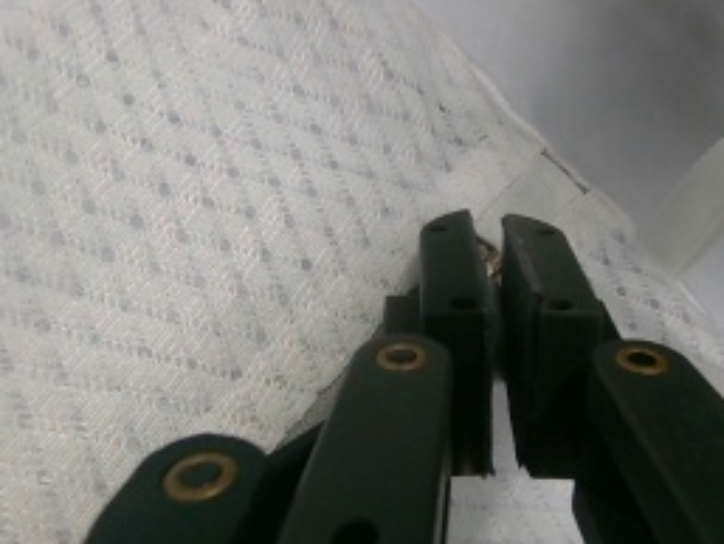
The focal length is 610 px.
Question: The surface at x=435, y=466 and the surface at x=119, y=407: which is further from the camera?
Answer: surface at x=119, y=407

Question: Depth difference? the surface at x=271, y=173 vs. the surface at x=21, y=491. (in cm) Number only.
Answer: 2.8

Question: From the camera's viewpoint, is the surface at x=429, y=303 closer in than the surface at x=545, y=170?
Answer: Yes

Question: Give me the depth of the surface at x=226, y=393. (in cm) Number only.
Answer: 10.7

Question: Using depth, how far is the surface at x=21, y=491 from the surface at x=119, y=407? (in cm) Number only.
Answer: 1.7

